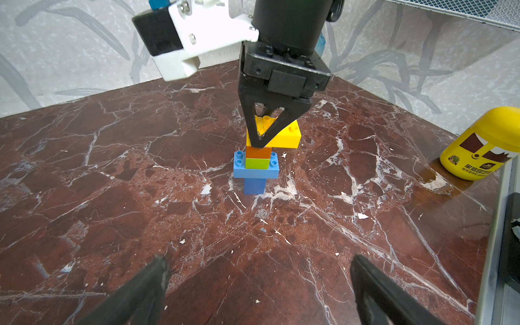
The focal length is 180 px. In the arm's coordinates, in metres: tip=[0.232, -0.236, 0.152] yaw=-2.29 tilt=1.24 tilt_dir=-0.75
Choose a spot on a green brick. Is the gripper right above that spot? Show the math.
Green brick: pixel (253, 163)
Spot straight below the gripper: (247, 308)
Gap right in the image ≈ -0.002 m
Gap up in the image ≈ 0.137 m
Image right, in the arm's axes = (cos(yaw), sin(yaw)) = (cos(-2.29), sin(-2.29)) = (-0.659, -0.752)
Image up, in the arm's axes = (-sin(yaw), cos(yaw)) = (0.752, -0.659)
Move = gap right × image right + gap up × image up = -0.002 × (-0.659, -0.752) + 0.137 × (0.752, -0.659) = (0.104, -0.089) m
New position = tip + move = (0.232, -0.236) + (0.104, -0.089) = (0.336, -0.325) m
Length of the move = √(0.104² + (-0.089)²) = 0.137 m
Lined up (within 0.02 m)? 0.137 ≥ 0.02, so no
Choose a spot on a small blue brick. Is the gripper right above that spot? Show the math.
Small blue brick: pixel (253, 184)
Spot straight below the gripper: (247, 308)
Gap right in the image ≈ 0.002 m
Gap up in the image ≈ 0.141 m
Image right, in the arm's axes = (cos(yaw), sin(yaw)) = (cos(-2.29), sin(-2.29)) = (-0.659, -0.752)
Image up, in the arm's axes = (-sin(yaw), cos(yaw)) = (0.752, -0.659)
Move = gap right × image right + gap up × image up = 0.002 × (-0.659, -0.752) + 0.141 × (0.752, -0.659) = (0.105, -0.094) m
New position = tip + move = (0.232, -0.236) + (0.105, -0.094) = (0.337, -0.330) m
Length of the move = √(0.105² + (-0.094)²) = 0.141 m
Lined up (within 0.02 m)? 0.141 ≥ 0.02, so no
